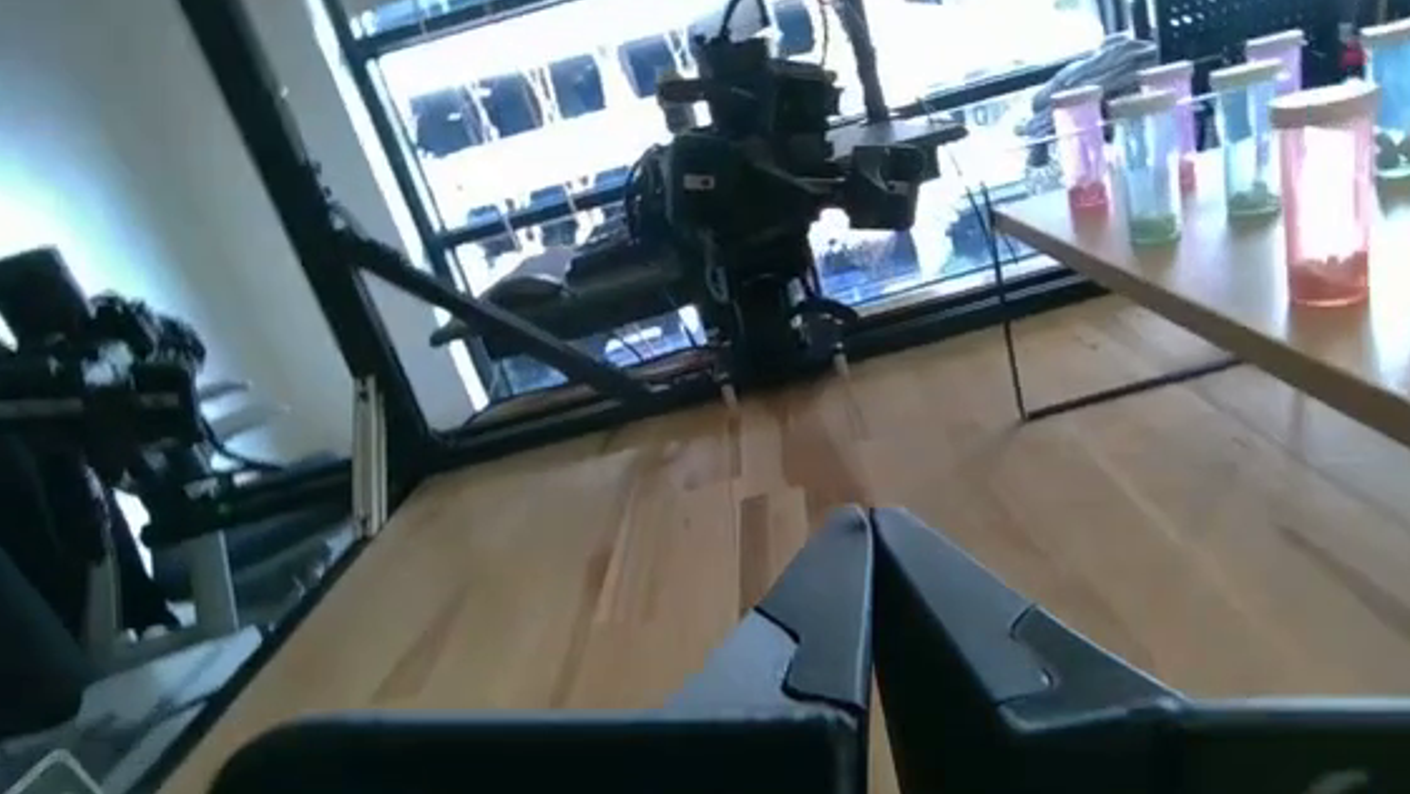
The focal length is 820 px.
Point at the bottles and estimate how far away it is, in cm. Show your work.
Pixel: (1328, 184)
Edges: (1323, 86), (1323, 305)
Size in the image = 305 − 86 = 219 px
Physical size ≈ 6.5 cm
Depth = focal length × physical size ÷ size in the image = 820 × 6.5 ÷ 219 = 24.3 cm
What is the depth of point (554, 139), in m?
3.279
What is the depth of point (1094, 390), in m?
0.580
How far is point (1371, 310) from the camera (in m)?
0.239
